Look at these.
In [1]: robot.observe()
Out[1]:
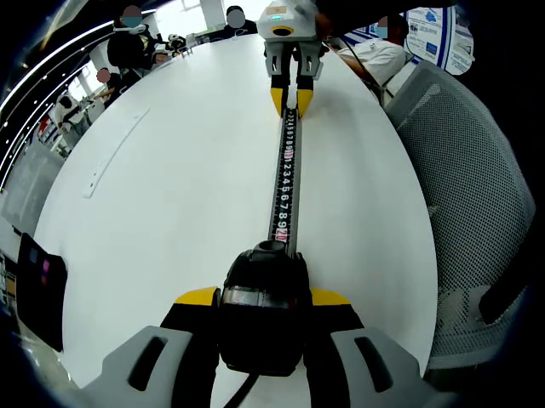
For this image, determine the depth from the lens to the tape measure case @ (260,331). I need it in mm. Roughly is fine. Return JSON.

{"result_mm": 67}

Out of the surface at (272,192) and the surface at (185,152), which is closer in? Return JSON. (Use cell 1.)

{"result": "surface at (272,192)"}

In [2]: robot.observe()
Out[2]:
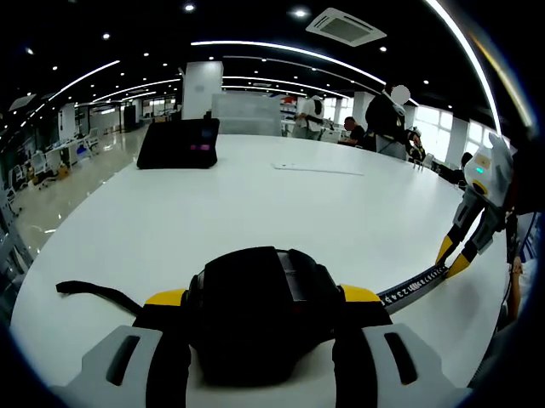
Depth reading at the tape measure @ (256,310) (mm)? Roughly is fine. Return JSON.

{"result_mm": 65}

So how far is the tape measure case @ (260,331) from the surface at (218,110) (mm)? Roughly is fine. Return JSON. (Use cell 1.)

{"result_mm": 350}

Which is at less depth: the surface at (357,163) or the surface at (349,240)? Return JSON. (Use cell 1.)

{"result": "surface at (349,240)"}

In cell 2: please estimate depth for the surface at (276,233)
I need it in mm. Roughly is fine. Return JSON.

{"result_mm": 237}

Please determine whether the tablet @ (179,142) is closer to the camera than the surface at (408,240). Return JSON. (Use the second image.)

{"result": false}

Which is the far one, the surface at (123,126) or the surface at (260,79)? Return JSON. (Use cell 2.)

{"result": "surface at (260,79)"}

